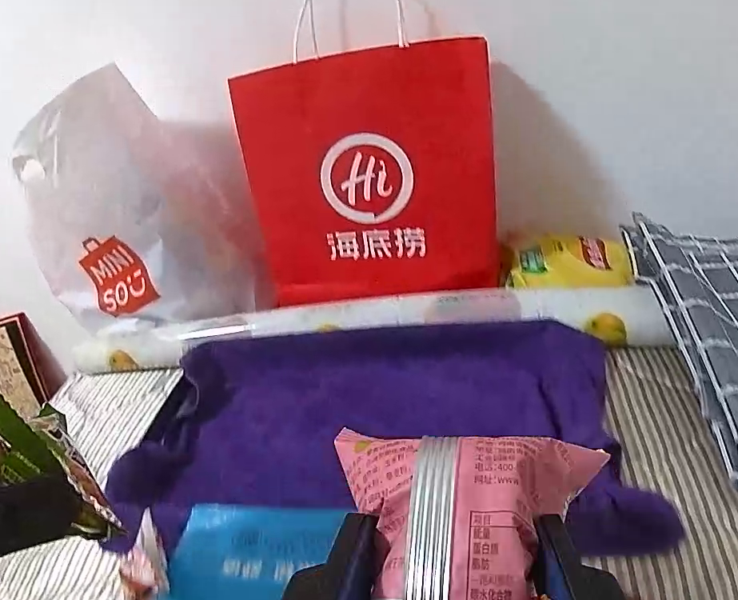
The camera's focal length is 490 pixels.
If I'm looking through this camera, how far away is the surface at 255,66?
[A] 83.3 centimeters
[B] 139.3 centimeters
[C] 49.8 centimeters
[C] 49.8 centimeters
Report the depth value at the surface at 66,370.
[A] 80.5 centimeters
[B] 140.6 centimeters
[A] 80.5 centimeters
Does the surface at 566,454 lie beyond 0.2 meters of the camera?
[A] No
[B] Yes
[A] No
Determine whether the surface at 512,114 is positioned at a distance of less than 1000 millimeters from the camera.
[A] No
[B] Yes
[B] Yes
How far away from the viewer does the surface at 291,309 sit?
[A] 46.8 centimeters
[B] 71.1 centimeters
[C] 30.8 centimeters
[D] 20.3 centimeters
[A] 46.8 centimeters
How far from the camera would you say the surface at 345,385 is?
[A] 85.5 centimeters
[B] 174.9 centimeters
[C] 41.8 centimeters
[C] 41.8 centimeters
